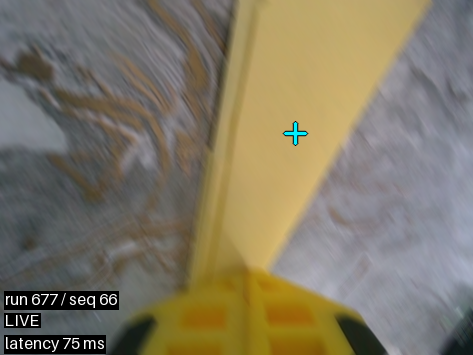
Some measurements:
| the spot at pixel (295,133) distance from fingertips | 2.0 inches |
